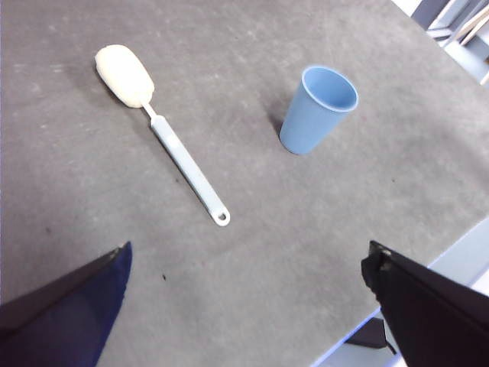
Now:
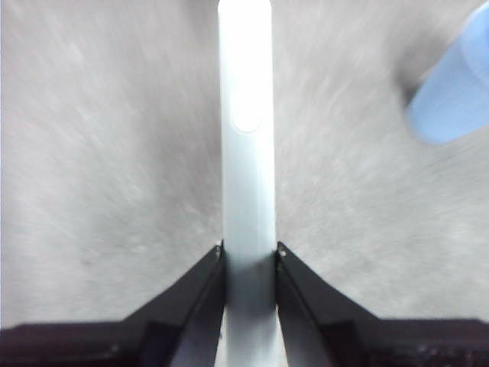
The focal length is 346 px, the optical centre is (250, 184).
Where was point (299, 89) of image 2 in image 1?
[208, 119]
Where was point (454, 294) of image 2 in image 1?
[321, 242]
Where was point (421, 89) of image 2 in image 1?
[284, 121]
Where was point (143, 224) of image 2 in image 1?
[96, 202]
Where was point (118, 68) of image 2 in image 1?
[70, 97]
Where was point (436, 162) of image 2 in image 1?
[299, 165]
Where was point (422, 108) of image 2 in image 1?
[286, 130]
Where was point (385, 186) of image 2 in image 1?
[270, 178]
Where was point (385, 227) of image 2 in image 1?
[273, 203]
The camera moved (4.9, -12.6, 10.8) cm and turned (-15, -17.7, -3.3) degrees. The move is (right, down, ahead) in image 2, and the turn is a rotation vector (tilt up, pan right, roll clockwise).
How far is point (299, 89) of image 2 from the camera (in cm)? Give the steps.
Same point in image 1: (208, 119)
Lens distortion: small
Without the rotation = (208, 119) rotated by (15, 17.7, 3.3) degrees = (325, 16)
Disparity in y = 16 - 89 = -73 px
Pixels from centre = 16 - 184 = -168 px
Depth = (focal length * move down - pixels from centre * move ahead) / disparity = (346 * (-12.6) - (-168) * 10.8) / (-73) = (-4359.6 - (-1814.4)) / (-73) = -2545.2 / (-73) = 34.9 cm
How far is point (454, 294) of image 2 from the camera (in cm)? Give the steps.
Same point in image 1: (321, 242)
Lens distortion: small
Without the rotation = (321, 242) rotated by (15, 17.7, 3.3) degrees = (442, 159)
Disparity in y = 159 - 294 = -135 px
Pixels from centre = 159 - 184 = -25 px
Depth = (focal length * move down - pixels from centre * move ahead) / disparity = (346 * (-12.6) - (-25) * 10.8) / (-135) = (-4359.6 - (-270)) / (-135) = -4089.6 / (-135) = 30.3 cm
